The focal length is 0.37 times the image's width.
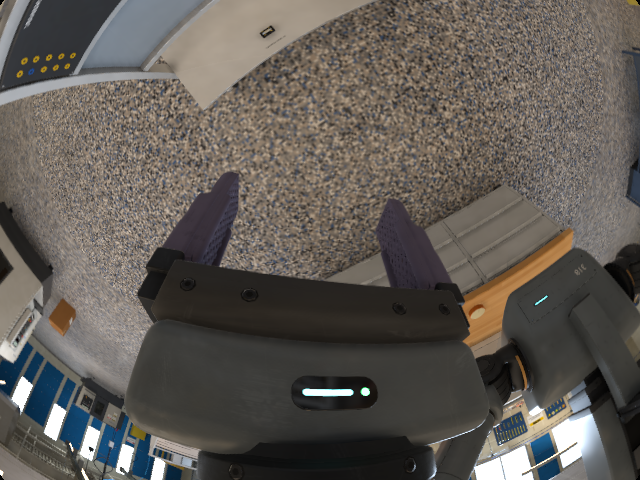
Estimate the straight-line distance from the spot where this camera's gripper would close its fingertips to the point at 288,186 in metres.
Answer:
1.685

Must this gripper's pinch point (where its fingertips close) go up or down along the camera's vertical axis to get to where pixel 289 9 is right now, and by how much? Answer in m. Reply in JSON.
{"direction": "up", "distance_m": 0.826}

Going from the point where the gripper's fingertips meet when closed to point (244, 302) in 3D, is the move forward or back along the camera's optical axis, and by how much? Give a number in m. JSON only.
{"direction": "back", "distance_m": 0.093}

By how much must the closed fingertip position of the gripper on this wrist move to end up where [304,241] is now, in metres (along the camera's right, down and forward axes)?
(-0.129, 0.037, 1.906)

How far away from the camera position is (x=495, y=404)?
0.847 feet

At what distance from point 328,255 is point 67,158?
3.079 m

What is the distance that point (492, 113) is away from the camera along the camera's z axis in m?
1.383

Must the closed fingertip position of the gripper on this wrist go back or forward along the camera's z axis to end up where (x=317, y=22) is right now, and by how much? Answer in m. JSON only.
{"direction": "forward", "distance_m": 0.469}

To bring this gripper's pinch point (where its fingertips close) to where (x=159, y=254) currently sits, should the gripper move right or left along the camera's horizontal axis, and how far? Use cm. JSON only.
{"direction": "left", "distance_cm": 5.3}

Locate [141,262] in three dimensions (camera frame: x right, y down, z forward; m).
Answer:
(-2.044, 0.258, 2.202)

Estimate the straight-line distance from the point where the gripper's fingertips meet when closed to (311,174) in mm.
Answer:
1641

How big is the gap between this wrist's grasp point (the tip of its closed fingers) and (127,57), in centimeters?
82.1

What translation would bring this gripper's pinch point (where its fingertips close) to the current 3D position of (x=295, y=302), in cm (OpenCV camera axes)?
(-0.2, 4.0, -9.0)

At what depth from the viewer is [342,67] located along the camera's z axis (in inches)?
50.81

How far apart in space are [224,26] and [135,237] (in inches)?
89.28

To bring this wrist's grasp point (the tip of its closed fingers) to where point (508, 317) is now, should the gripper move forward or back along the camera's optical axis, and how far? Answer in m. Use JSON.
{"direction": "forward", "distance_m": 0.237}

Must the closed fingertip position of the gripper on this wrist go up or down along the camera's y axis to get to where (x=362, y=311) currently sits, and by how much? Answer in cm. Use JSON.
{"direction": "down", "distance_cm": 4.4}

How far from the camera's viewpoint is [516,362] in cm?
30.5

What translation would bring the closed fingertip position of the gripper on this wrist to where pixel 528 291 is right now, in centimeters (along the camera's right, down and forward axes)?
(46.5, 13.7, 22.6)

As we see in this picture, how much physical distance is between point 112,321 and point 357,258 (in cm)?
438.4
